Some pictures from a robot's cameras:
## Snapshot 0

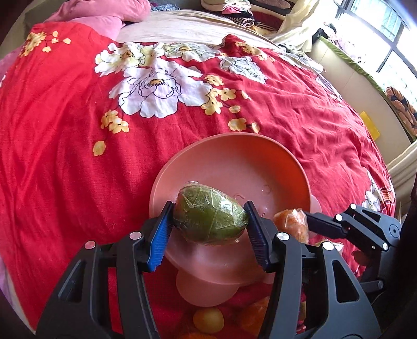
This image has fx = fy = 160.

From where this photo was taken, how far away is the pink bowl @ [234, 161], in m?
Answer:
0.158
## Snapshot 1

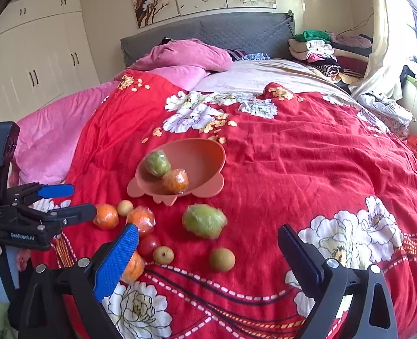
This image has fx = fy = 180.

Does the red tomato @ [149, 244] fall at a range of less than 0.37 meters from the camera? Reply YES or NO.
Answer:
YES
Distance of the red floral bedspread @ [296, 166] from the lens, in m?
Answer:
0.253
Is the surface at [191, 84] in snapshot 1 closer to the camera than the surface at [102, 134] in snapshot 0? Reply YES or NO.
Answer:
NO
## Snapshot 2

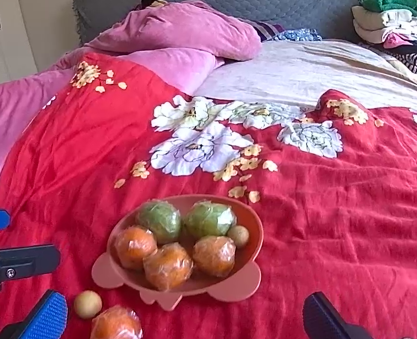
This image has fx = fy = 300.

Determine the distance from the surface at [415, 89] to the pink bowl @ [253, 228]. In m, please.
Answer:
0.810
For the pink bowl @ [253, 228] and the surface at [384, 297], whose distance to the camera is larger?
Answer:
pink bowl @ [253, 228]
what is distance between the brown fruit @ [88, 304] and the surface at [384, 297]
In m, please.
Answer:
0.254
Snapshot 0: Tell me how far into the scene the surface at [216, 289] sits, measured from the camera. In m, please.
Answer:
0.094
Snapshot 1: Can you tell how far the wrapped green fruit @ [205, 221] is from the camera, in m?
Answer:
0.185
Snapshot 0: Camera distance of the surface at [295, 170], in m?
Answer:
0.157
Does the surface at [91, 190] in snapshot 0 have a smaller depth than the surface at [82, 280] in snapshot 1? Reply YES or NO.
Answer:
NO
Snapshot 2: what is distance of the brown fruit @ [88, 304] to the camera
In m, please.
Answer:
0.224
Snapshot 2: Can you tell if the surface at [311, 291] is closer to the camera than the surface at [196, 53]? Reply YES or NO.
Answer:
YES
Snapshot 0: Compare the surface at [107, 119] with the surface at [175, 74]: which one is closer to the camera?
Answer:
surface at [107, 119]
